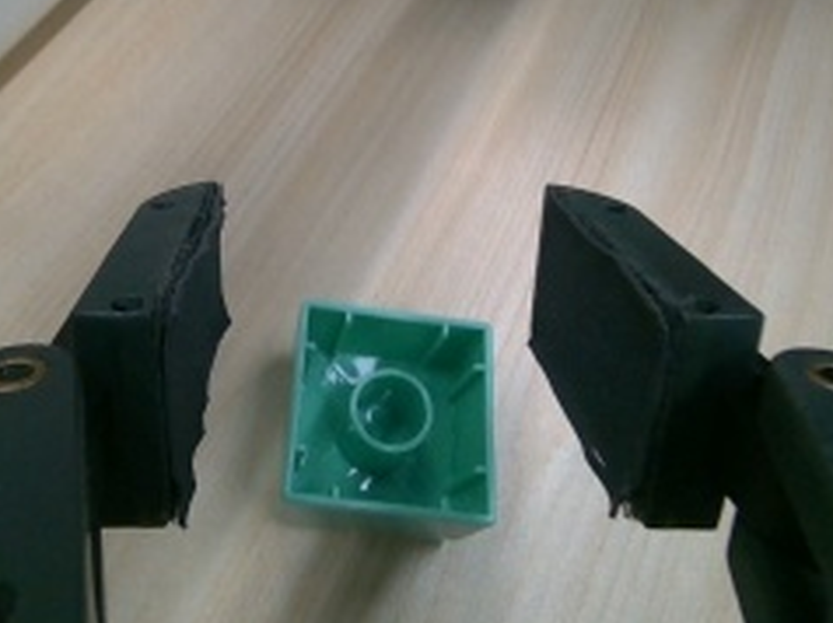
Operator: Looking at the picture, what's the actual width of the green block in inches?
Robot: I'd say 1.2 in.
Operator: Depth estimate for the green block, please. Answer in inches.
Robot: Close to 4.8 in.
